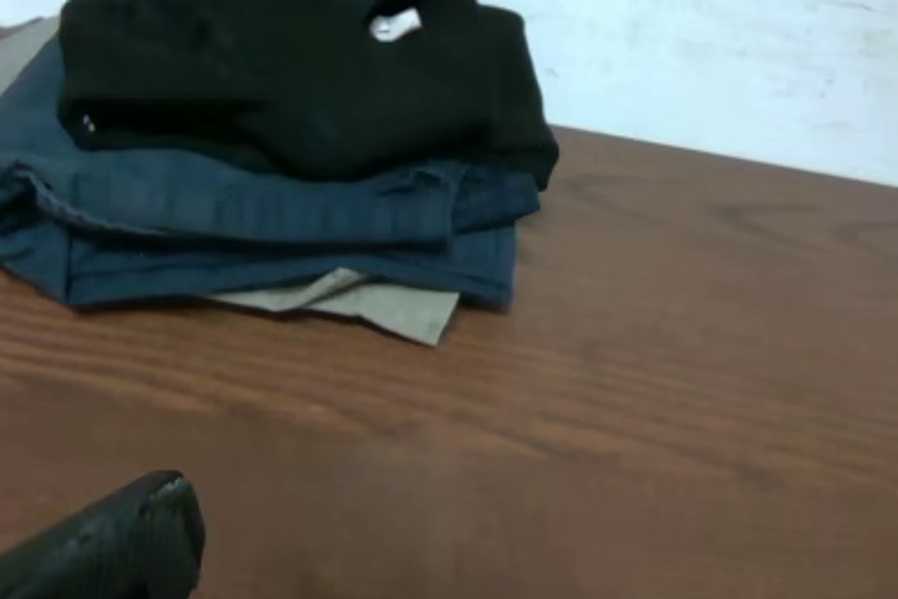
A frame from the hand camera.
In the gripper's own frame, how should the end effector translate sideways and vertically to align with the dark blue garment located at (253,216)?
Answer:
Left by 0.133 meters, down by 0.062 meters.
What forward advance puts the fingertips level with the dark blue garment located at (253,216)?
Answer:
0.226 meters.
